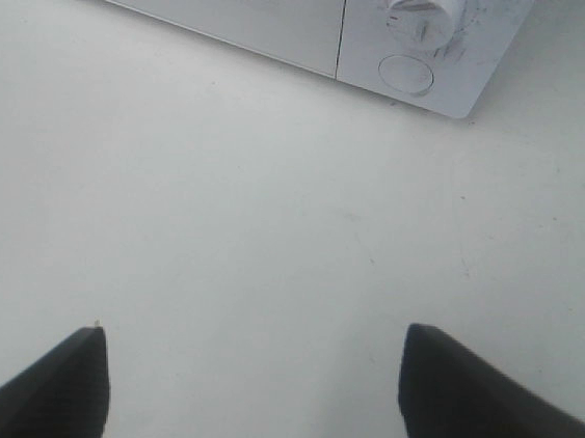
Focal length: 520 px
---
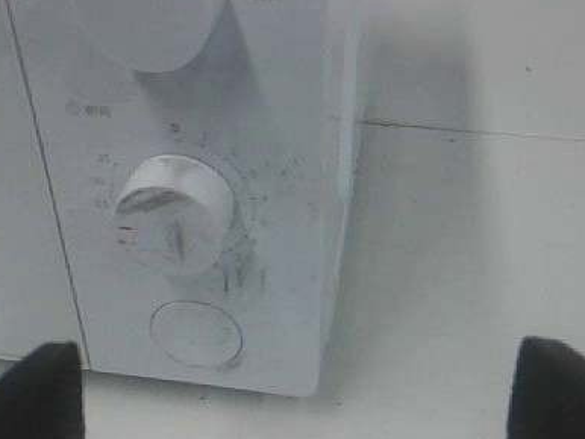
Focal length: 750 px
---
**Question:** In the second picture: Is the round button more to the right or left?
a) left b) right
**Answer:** a

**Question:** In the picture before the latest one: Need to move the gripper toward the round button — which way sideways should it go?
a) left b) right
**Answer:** b

